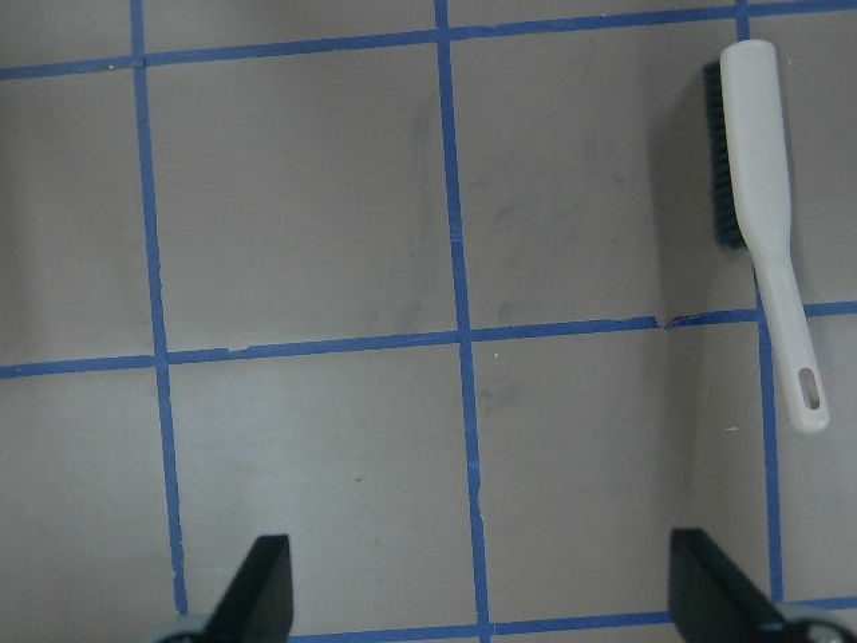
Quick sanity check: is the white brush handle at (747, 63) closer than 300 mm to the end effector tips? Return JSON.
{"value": false}

